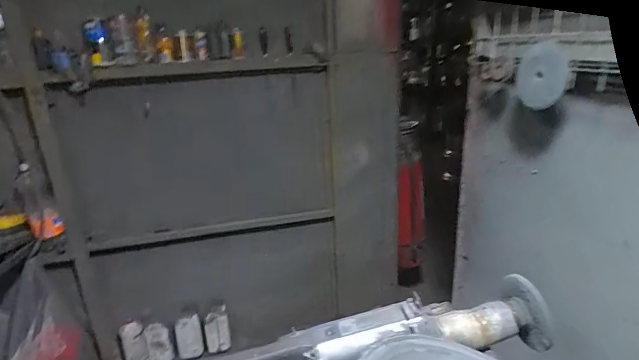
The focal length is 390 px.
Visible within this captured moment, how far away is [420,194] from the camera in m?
1.650

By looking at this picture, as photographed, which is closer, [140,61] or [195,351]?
[140,61]

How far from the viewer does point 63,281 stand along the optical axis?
129.2cm

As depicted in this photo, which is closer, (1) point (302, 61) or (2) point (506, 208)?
(2) point (506, 208)

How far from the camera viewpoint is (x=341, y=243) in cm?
174.2

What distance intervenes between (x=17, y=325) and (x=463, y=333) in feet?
4.311

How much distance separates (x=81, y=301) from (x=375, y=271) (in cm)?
119.3

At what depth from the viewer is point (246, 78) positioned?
142.4 cm

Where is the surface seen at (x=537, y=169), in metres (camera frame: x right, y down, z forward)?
(0.436, -0.021, 0.779)

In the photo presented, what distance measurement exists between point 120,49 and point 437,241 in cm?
146.8

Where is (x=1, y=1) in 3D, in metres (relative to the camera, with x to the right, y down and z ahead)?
(-0.875, -0.491, 1.072)

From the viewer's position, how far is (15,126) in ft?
3.889

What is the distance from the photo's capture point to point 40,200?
1215 mm

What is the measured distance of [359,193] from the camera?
1713 millimetres

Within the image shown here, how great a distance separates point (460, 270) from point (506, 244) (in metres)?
0.197

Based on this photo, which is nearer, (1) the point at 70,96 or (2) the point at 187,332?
(1) the point at 70,96

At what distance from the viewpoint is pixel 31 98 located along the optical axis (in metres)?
1.157

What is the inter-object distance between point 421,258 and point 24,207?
1.540 meters

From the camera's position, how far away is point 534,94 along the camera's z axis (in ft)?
2.306

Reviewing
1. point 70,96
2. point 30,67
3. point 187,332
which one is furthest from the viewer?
point 187,332

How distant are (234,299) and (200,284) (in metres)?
0.297

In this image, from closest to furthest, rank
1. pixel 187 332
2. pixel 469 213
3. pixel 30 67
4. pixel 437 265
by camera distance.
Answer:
pixel 469 213 < pixel 30 67 < pixel 187 332 < pixel 437 265

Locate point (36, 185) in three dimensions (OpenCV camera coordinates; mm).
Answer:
(-876, 17, 1207)
